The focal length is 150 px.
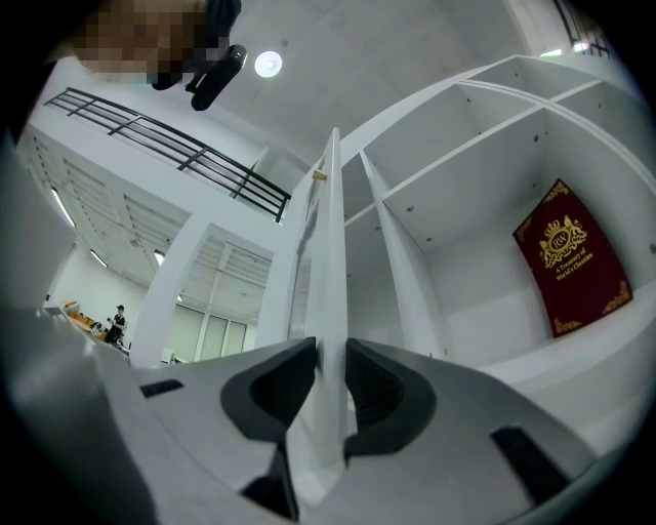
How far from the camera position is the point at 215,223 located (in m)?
1.385

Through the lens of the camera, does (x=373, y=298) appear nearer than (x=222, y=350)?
Yes

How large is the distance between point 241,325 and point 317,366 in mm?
7330

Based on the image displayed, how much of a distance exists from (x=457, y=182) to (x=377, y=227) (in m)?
0.194

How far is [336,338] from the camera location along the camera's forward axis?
0.112 metres

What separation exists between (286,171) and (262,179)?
143.6 cm

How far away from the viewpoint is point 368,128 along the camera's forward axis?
1.210 meters

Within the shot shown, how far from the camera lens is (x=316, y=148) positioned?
11.747ft

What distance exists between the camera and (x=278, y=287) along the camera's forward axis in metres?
1.237

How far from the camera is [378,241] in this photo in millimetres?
388

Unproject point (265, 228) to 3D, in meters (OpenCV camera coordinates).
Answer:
(-0.817, -0.424, 1.833)

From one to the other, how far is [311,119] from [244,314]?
601.1 centimetres

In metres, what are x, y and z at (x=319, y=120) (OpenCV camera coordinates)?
(-0.287, -3.404, 2.951)

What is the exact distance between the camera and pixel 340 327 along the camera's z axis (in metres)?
0.116

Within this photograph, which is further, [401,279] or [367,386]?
[401,279]

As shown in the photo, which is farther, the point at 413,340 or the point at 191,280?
the point at 191,280

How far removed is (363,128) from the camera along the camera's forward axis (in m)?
1.324

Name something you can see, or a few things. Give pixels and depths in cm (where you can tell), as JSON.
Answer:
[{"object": "book", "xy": [568, 257]}, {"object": "open shelves", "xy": [461, 206], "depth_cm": 27.5}, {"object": "door", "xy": [330, 297], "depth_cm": 12.3}]
